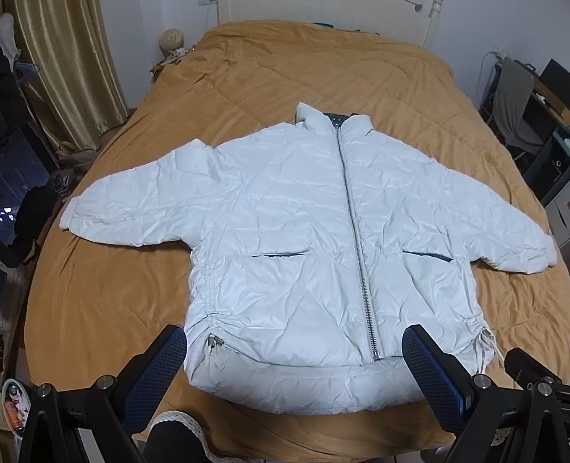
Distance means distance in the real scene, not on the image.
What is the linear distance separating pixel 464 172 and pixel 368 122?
0.279 meters

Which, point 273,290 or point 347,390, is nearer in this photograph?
point 347,390

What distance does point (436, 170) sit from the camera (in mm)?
494

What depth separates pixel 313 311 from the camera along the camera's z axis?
32.2 centimetres

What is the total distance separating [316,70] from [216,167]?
0.676m

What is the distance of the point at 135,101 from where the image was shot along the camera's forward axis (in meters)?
1.707

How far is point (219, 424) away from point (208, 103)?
77.4 cm

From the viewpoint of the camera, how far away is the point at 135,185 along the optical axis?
0.472m

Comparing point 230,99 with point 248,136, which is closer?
point 248,136

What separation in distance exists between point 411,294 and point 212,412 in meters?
0.316

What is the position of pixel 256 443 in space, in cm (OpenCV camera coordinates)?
(-4.0, 26.9, 25.0)

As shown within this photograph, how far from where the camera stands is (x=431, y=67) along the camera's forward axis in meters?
1.021

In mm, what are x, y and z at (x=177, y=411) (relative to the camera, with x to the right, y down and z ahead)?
(-142, 225, 253)

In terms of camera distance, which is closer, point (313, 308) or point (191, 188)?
point (313, 308)

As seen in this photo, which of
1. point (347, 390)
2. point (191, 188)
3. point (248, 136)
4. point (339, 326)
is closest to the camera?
point (347, 390)

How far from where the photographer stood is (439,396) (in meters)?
0.068

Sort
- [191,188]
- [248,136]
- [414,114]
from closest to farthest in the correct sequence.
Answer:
1. [191,188]
2. [248,136]
3. [414,114]

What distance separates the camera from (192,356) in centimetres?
25.8

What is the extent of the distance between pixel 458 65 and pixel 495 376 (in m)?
2.154

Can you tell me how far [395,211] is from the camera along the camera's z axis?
1.419 ft

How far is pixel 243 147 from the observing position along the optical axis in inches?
20.73

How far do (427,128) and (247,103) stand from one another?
1.761 ft

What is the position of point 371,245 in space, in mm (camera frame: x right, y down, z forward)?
(139, 22, 401)
